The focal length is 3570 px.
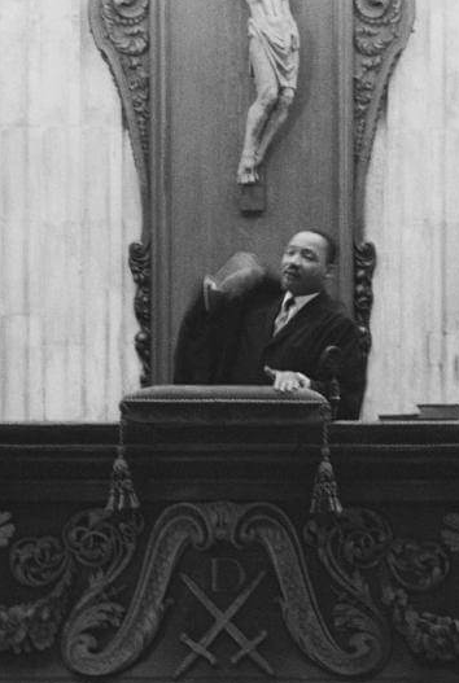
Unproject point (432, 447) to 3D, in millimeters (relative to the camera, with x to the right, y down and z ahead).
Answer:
(737, 386, 12955)

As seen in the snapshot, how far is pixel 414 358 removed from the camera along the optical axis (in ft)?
48.8

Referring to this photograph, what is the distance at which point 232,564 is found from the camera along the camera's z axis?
42.7 feet

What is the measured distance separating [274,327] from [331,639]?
1805mm

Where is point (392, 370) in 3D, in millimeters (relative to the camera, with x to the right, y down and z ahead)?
(679, 119, 14896)

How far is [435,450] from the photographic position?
1296cm

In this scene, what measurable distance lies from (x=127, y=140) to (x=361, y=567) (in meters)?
2.72

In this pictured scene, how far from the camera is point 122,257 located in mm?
14941

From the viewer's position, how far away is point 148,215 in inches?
587

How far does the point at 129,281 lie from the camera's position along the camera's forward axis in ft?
49.0

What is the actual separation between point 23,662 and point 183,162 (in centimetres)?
277

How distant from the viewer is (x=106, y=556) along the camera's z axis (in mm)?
13040

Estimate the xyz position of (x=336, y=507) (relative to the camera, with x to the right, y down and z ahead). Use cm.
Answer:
(39, 60, 1285)

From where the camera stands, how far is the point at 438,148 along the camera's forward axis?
14.9 m

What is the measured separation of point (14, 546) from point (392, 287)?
251 centimetres

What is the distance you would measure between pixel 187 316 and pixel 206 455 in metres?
1.81

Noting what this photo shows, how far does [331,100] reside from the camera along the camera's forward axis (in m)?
15.0

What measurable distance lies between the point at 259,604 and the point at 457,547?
748 mm
